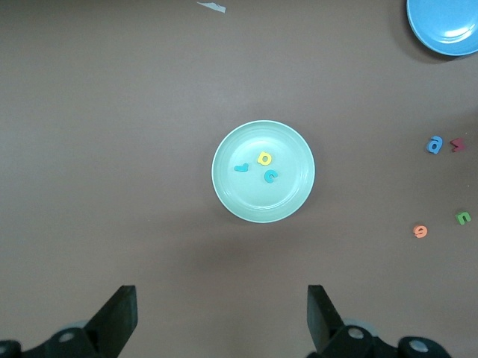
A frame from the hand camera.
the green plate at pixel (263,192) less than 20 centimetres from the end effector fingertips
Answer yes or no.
No.

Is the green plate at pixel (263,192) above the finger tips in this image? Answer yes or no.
Yes.

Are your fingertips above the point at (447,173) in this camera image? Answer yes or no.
No.

